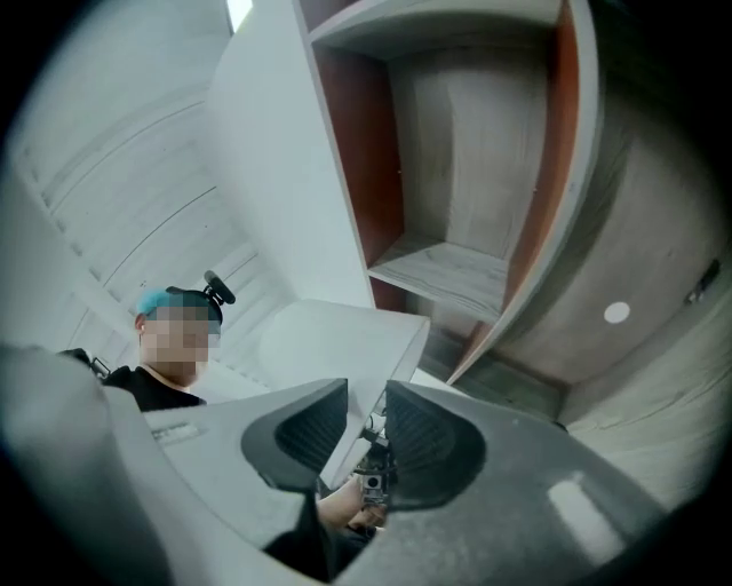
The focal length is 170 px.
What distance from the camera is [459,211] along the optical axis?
0.237 metres

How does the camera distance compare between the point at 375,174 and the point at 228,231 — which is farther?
the point at 228,231

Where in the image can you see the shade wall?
(333, 345)

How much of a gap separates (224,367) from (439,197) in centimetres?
219.2

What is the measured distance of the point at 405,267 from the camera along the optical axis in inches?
10.42

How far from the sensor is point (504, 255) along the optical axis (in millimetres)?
230

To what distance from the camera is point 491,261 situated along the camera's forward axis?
0.239 m

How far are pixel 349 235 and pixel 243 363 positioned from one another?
89.65 inches

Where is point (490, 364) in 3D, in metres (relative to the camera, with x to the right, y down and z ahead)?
(0.340, 0.192, 0.406)

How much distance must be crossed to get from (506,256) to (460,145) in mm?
178

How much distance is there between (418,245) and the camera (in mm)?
294

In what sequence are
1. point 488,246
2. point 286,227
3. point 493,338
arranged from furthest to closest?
point 286,227
point 488,246
point 493,338

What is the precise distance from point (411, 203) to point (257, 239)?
1.331 metres

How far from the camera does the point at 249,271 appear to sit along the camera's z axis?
1579 mm

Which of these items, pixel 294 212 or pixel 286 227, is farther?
pixel 286 227

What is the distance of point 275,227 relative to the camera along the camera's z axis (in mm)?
808

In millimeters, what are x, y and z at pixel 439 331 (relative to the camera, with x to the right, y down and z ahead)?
(217, 108, 497)

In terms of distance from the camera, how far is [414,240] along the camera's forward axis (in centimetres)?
30.5
